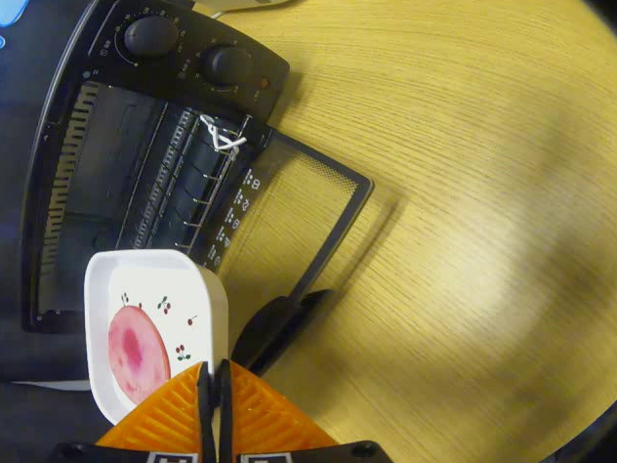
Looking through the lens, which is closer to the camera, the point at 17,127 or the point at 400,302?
the point at 400,302

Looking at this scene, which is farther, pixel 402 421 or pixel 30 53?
pixel 30 53

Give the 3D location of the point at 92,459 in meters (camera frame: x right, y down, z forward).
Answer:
(-0.047, 0.065, 0.045)

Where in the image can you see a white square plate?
(185, 294)

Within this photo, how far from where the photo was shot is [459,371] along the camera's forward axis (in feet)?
0.552

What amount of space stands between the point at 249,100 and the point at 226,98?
21 mm

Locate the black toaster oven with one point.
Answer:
[166, 133]

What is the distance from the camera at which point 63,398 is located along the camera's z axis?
2.065ft

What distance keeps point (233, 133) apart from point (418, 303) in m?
0.192

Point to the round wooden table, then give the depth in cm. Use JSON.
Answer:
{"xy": [488, 172], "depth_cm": 16.8}

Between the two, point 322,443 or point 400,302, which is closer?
point 322,443

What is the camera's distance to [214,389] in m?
0.115

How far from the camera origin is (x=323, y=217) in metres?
0.240

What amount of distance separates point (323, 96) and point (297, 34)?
0.105 metres

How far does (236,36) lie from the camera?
0.199 meters

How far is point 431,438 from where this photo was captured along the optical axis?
16.6cm

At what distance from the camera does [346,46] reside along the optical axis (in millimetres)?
237

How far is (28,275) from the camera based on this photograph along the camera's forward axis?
20.3 cm

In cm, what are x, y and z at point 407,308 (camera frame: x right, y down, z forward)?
(6.6, 5.4, 19.5)

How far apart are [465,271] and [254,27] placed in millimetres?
375
